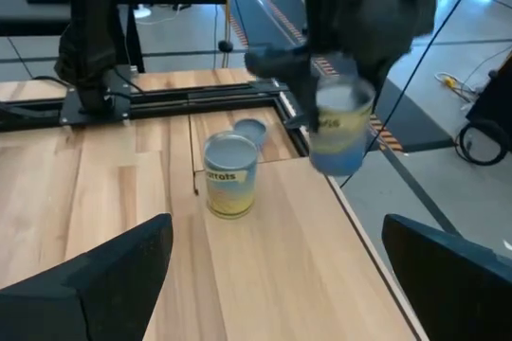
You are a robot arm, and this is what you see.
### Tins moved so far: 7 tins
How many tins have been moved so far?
7 tins

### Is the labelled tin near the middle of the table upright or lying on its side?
Upright

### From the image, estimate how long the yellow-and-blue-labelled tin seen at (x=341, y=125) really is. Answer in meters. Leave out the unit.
0.12

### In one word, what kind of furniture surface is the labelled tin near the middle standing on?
Table

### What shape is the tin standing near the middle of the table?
Cylindrical

